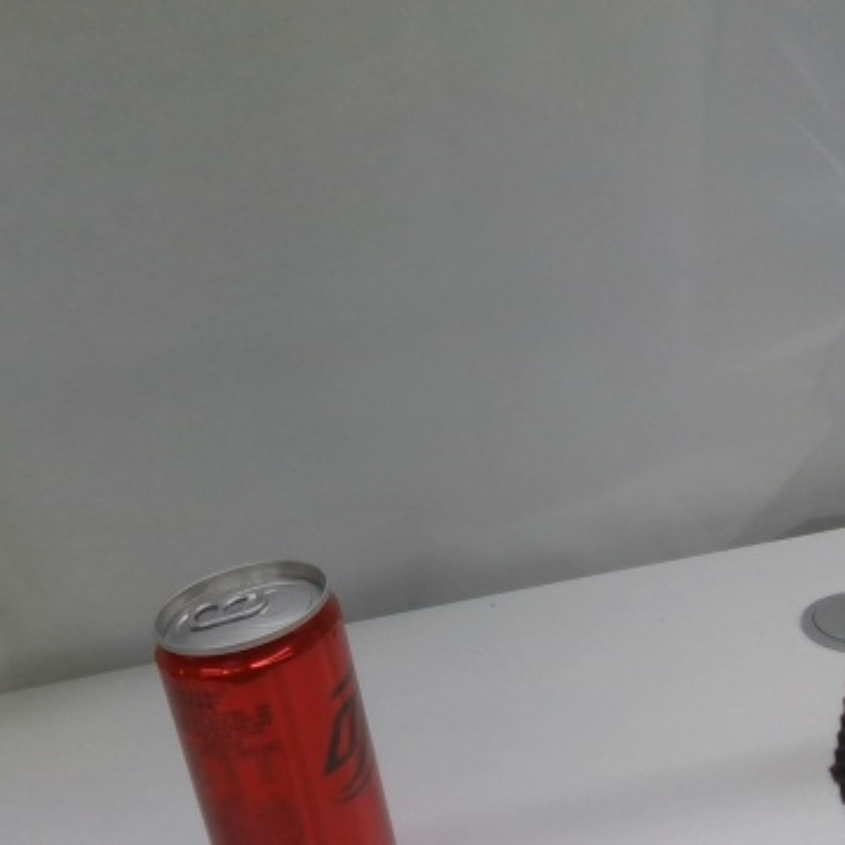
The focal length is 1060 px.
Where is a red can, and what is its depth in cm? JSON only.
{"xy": [254, 649], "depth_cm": 29.4}
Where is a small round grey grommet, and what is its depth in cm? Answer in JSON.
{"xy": [832, 618], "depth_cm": 52.0}
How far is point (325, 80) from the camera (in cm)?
54.8
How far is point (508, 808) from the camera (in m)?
0.44
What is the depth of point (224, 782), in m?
0.31
